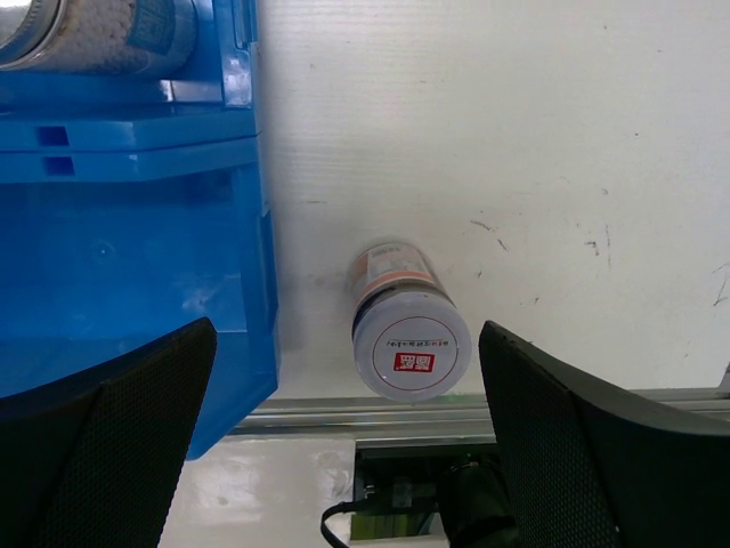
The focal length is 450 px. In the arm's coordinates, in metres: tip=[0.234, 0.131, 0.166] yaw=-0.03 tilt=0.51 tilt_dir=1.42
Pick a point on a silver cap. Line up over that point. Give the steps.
Silver cap: at (26, 19)
Where the gripper would land: (340, 216)
Offset right in the picture ≈ -0.082 m
Offset up in the picture ≈ 0.090 m
Picture right, in the arm's axes = (cos(yaw), sin(yaw)) = (cos(-0.03), sin(-0.03)) = (1.000, -0.030)
Picture up, in the arm's axes = (-sin(yaw), cos(yaw)) = (0.030, 1.000)
Move = offset right × picture right + offset up × picture up = -0.082 × (1.000, -0.030) + 0.090 × (0.030, 1.000) = (-0.079, 0.092) m
Goal = tip + move = (0.234, 0.131) + (-0.079, 0.092) = (0.155, 0.223) m
Length of the move = √((-0.079)² + 0.092²) = 0.121 m
Lined up already (within 0.02 m)? 0.121 ≥ 0.02, so no
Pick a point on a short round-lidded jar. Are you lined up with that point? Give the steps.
Short round-lidded jar: at (412, 339)
Where the gripper would land: (340, 216)
Offset right in the picture ≈ 0.035 m
Offset up in the picture ≈ -0.041 m
Picture right, in the arm's axes = (cos(yaw), sin(yaw)) = (cos(-0.03), sin(-0.03)) = (1.000, -0.030)
Picture up, in the arm's axes = (-sin(yaw), cos(yaw)) = (0.030, 1.000)
Move = offset right × picture right + offset up × picture up = 0.035 × (1.000, -0.030) + (-0.041) × (0.030, 1.000) = (0.034, -0.042) m
Goal = tip + move = (0.234, 0.131) + (0.034, -0.042) = (0.268, 0.089) m
Length of the move = √(0.034² + (-0.042)²) = 0.054 m
Lined up (within 0.02 m)? 0.054 ≥ 0.02, so no
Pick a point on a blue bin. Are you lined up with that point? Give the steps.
Blue bin: at (135, 216)
Where the gripper would land: (340, 216)
Offset right in the picture ≈ -0.131 m
Offset up in the picture ≈ 0.002 m
Picture right, in the arm's axes = (cos(yaw), sin(yaw)) = (cos(-0.03), sin(-0.03)) = (1.000, -0.030)
Picture up, in the arm's axes = (-sin(yaw), cos(yaw)) = (0.030, 1.000)
Move = offset right × picture right + offset up × picture up = -0.131 × (1.000, -0.030) + 0.002 × (0.030, 1.000) = (-0.131, 0.006) m
Goal = tip + move = (0.234, 0.131) + (-0.131, 0.006) = (0.103, 0.137) m
Length of the move = √((-0.131)² + 0.006²) = 0.131 m
Lined up (within 0.02 m)? 0.131 ≥ 0.02, so no
